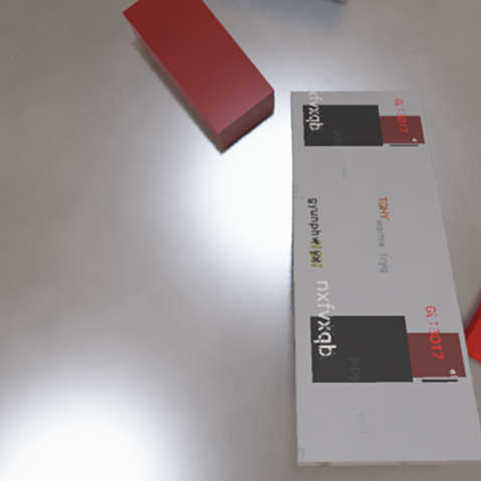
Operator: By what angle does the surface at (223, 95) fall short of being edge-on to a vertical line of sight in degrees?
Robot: 90
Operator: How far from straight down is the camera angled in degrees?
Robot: 5
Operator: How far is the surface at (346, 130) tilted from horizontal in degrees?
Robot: 29
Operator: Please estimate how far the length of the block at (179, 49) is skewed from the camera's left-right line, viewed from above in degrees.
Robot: 52
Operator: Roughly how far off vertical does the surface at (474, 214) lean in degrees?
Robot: 90
